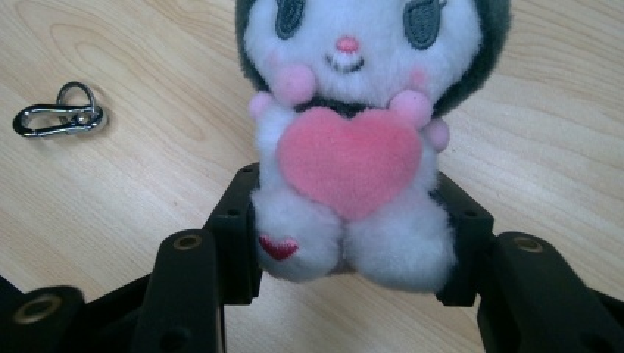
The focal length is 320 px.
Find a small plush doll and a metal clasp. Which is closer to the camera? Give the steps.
Small plush doll: pixel (361, 66), depth ≈ 6.1 cm
Metal clasp: pixel (83, 119), depth ≈ 18.5 cm
Compare the depths: 6.1 < 18.5
Answer: small plush doll
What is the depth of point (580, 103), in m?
0.173
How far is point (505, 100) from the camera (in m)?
0.176
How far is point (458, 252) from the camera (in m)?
0.074
